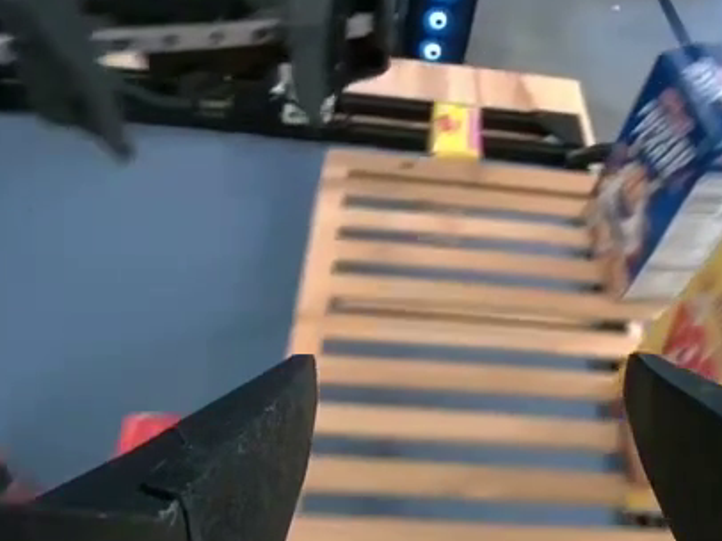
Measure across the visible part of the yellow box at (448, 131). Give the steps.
True span ≈ 4.4 cm
Edges: (431, 131), (481, 131)
Span in the image = 481 − 431 = 50 px
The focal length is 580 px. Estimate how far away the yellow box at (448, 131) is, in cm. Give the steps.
Distance = focal length × true span / span in the image = 580 × 4.4 / 50 = 51.0 cm
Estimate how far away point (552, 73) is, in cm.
242.2
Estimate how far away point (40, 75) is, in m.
0.232
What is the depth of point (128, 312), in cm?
49.7
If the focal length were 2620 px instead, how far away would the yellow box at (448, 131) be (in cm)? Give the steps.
Distance = focal length × true span / span in the image = 2620 × 4.4 / 50 = 230.6 cm
